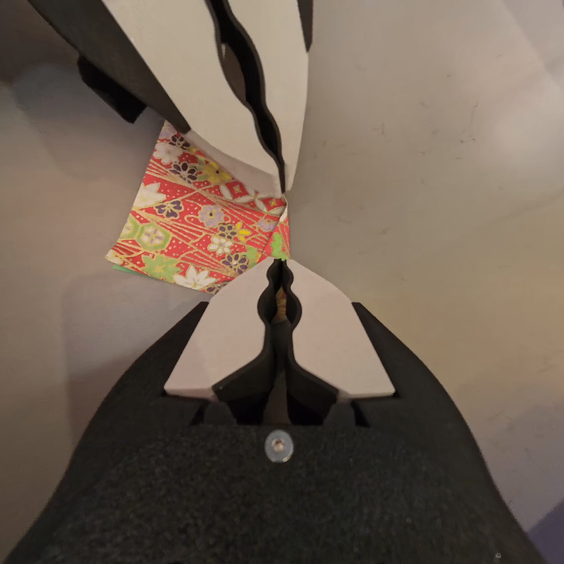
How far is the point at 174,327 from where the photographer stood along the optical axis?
0.268ft

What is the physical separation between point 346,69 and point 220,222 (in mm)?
149

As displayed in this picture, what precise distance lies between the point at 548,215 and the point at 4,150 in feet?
1.180

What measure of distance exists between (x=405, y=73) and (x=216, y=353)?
0.783 ft

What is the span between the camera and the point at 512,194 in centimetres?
17.6

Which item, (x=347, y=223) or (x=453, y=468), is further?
(x=347, y=223)

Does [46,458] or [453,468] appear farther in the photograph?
[46,458]

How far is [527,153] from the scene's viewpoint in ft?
0.602

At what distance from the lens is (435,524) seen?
40 mm

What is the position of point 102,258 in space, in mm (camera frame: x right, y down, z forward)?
(-100, -13, 132)

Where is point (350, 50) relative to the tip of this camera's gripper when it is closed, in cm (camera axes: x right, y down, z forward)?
(5.1, -16.1, 3.3)

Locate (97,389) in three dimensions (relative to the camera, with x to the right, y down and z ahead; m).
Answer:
(-0.095, 0.056, 0.123)

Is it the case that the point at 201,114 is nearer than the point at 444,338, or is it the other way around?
the point at 201,114

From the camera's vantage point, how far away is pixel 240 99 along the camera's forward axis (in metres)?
0.090

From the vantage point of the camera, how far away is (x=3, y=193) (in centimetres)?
13.0

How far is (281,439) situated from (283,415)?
9.1 centimetres

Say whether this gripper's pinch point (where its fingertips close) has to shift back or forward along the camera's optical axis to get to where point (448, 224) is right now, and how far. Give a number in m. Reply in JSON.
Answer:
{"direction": "forward", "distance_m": 0.023}

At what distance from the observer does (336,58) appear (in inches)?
6.82

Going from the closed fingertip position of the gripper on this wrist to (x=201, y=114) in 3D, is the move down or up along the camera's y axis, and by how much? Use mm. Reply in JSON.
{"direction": "up", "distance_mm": 51}

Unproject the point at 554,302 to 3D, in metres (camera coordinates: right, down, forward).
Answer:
(0.192, 0.014, 0.167)

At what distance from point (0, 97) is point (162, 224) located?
11.8cm

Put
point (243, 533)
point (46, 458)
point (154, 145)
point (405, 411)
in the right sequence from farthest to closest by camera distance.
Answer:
point (154, 145) → point (46, 458) → point (405, 411) → point (243, 533)

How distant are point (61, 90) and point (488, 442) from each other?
0.337m

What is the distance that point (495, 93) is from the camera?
18.8 cm

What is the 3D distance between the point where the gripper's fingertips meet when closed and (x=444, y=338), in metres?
0.115

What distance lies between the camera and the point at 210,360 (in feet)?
0.232

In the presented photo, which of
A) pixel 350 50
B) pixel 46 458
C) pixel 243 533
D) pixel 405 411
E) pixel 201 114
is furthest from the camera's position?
pixel 350 50
